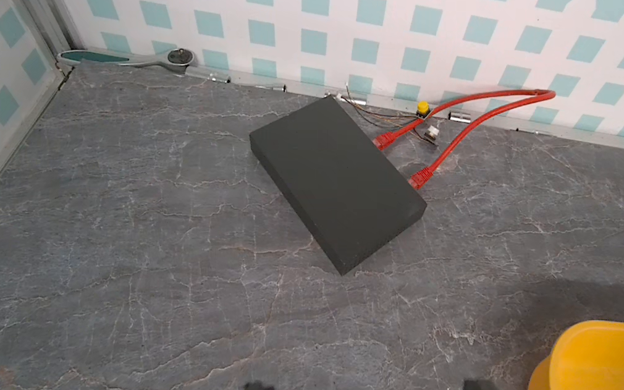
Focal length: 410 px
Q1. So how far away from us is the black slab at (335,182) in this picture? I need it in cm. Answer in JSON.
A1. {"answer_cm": 38.9}

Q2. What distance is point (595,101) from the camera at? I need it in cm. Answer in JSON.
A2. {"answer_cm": 46.5}

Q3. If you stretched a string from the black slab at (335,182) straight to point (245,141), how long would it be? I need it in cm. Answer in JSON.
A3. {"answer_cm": 11.3}

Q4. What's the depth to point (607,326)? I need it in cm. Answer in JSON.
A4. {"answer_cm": 28.6}

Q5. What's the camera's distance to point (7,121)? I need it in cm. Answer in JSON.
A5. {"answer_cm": 48.4}

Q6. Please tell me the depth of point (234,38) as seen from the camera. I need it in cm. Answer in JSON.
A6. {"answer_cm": 48.7}

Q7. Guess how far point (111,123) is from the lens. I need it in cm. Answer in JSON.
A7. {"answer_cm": 44.8}

